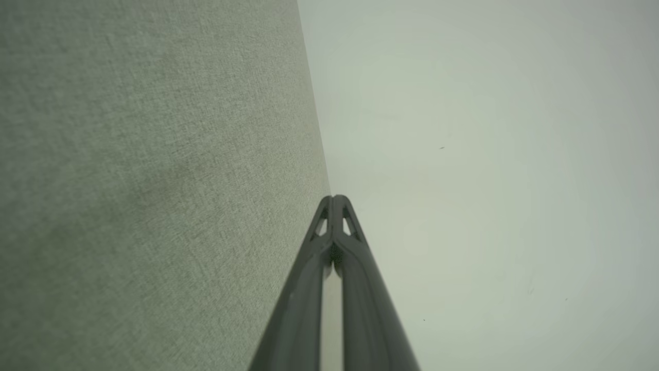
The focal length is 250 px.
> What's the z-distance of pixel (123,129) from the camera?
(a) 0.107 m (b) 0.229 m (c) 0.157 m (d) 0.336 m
a
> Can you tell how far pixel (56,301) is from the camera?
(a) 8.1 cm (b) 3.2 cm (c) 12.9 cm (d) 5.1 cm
a
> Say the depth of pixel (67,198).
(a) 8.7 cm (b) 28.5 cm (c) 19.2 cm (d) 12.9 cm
a
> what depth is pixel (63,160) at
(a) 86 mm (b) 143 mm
a
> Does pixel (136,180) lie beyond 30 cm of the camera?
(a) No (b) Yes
a
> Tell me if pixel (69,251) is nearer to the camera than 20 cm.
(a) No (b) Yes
b
